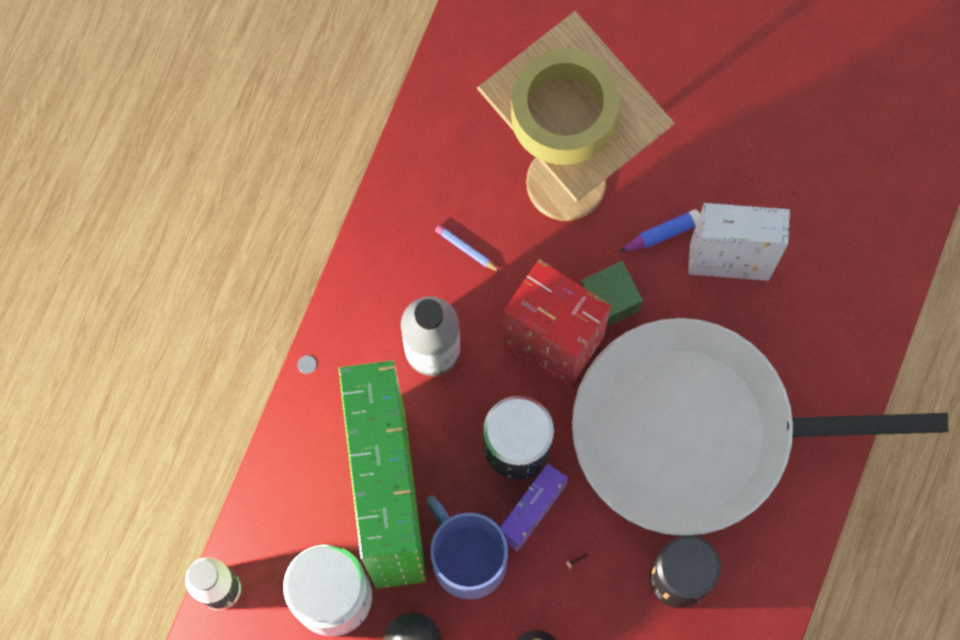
Input: What's the minimum gripper opening that fits around the box near (382, 474), in cm? Digits only.
Output: 6
Input: Now find how far the jar near (328, 590) is from the pan near (697, 426). I need it in cm. Digits only.
Output: 46
Input: How far are the roll of tape near (572, 70) and the box near (382, 474) from each other, in cm? Digits only.
Output: 45
Input: How far should the jaws open to grab the roll of tape, in cm? Digits only.
Output: 10
Input: I want to know how far the pan is from the camera. I need it in cm. Digits only.
Output: 236
